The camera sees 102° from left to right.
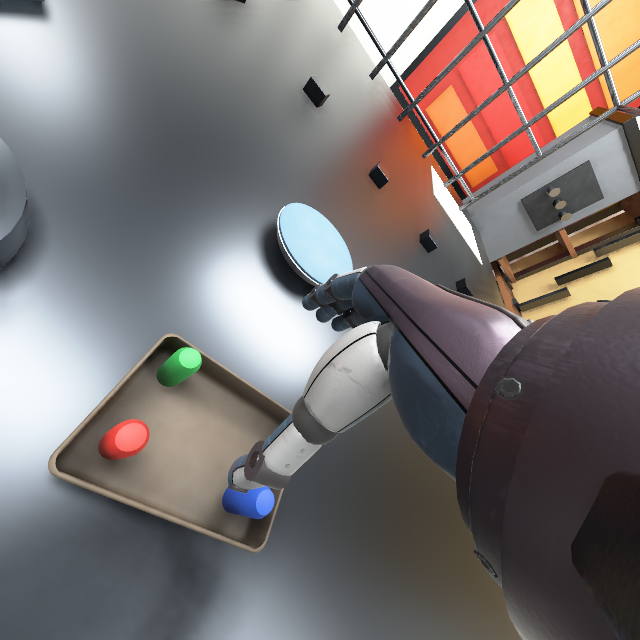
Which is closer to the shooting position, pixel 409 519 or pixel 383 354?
pixel 383 354

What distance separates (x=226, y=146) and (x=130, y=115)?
5.20 inches

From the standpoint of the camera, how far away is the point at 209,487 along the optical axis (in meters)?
0.220

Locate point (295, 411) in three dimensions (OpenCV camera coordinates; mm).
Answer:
(-9, 33, 93)

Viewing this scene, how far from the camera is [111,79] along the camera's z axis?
315 millimetres

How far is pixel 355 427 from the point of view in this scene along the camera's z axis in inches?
14.49

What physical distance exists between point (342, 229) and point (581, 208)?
277.4 cm

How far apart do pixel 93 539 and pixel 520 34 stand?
4.136 m

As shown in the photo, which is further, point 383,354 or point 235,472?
point 235,472

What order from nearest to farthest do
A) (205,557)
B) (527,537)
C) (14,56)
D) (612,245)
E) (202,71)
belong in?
(527,537)
(205,557)
(14,56)
(202,71)
(612,245)

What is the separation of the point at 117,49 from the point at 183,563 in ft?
1.905

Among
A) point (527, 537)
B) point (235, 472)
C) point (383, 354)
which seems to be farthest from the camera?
point (235, 472)

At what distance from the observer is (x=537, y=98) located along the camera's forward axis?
2.680 m

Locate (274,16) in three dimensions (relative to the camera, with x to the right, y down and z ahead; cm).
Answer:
(-14.5, -97.0, 82.6)

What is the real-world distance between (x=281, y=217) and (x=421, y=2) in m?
3.709

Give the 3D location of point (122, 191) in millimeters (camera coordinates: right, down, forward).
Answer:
(-207, -135, 271)

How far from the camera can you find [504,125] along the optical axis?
112.99 inches

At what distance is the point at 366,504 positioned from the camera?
0.329 m

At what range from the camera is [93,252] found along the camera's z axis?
0.231 metres

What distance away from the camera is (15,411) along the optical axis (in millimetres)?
167

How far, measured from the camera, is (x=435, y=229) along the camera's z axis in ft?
4.017

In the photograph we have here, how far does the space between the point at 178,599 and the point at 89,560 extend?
6.8cm

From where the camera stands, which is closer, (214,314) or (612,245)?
(214,314)
